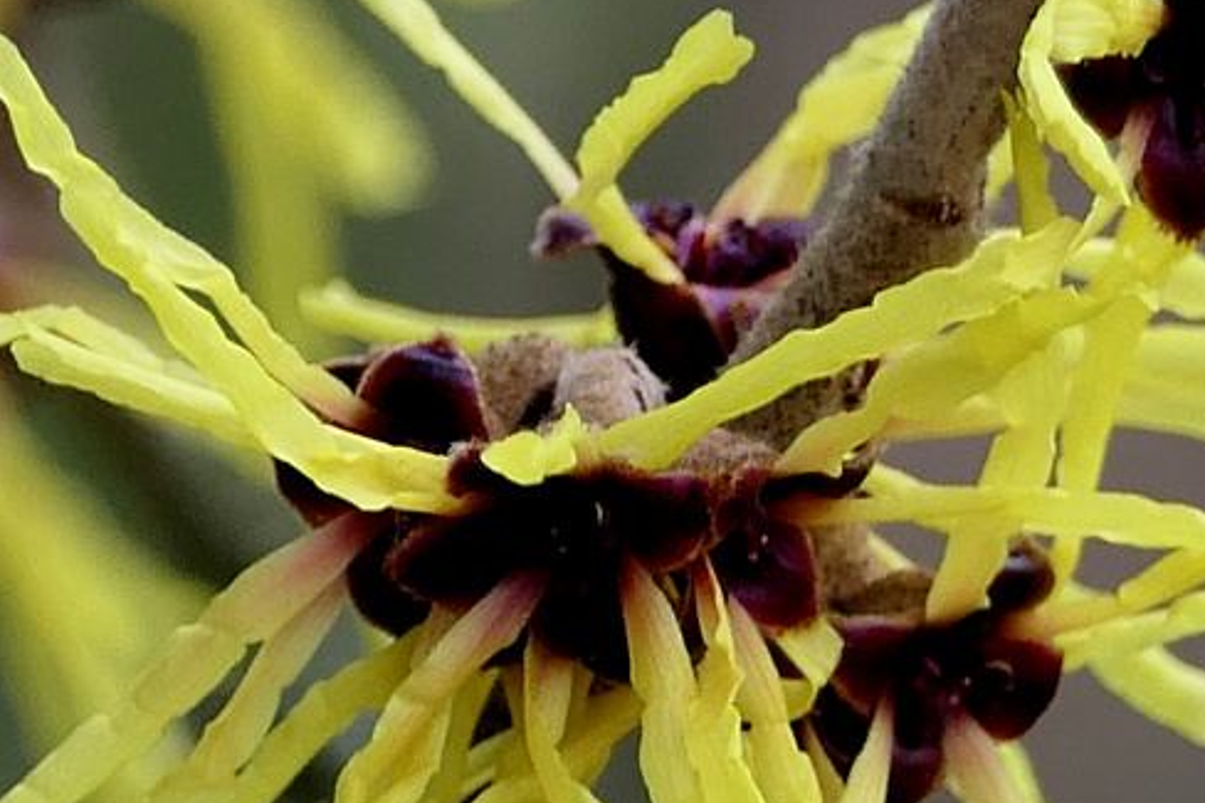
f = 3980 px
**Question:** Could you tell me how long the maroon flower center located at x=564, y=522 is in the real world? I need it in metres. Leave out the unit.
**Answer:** 0.015

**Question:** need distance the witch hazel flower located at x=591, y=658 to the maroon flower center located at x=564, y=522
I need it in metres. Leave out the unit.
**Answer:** 0.004

